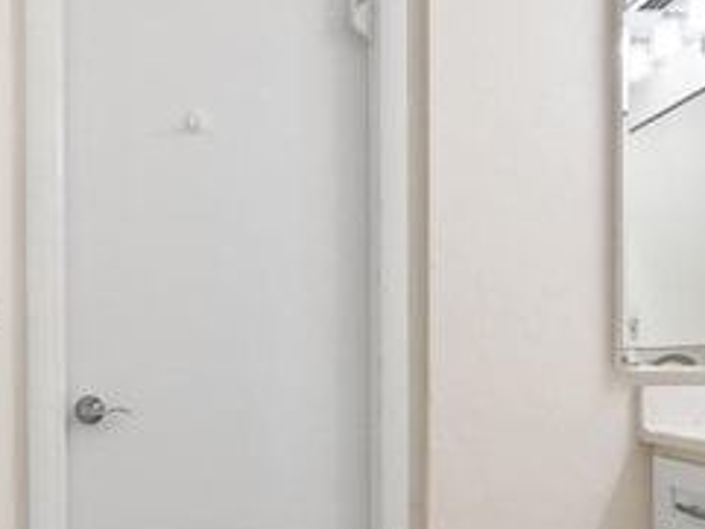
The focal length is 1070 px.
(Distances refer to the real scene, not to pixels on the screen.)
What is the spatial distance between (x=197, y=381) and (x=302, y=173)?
0.52 meters

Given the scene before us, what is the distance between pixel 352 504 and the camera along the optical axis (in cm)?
238

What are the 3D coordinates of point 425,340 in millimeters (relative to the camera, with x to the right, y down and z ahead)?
(148, 162, 2282)

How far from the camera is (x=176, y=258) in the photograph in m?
2.38

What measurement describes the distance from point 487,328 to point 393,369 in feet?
0.69

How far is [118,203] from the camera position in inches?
93.4

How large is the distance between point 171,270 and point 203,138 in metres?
0.30

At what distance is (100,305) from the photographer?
92.5 inches

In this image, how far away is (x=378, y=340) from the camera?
2.32 m

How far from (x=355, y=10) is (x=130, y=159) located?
59cm

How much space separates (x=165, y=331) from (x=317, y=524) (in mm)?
549

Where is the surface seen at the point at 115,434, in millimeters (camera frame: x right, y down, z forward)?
(-530, 378, 2332)

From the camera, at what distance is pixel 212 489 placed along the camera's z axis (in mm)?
2345

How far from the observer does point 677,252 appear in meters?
2.32

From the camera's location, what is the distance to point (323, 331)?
2407 mm

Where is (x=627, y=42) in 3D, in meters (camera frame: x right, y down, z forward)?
(0.55, -0.44, 2.34)

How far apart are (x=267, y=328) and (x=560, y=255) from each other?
2.09ft

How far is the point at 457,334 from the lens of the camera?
2.27 meters
